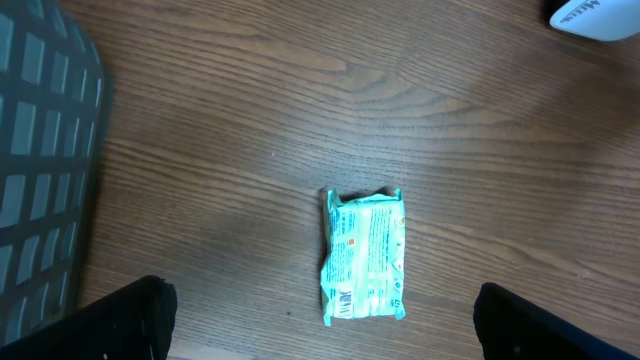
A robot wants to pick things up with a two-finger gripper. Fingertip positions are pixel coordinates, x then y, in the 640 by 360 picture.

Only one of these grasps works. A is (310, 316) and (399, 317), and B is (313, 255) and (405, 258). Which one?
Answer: B

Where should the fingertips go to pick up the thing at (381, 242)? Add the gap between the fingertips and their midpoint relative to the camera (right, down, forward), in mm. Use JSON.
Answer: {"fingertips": [[314, 253], [405, 259]], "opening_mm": 88, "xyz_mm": [36, 70, 302]}

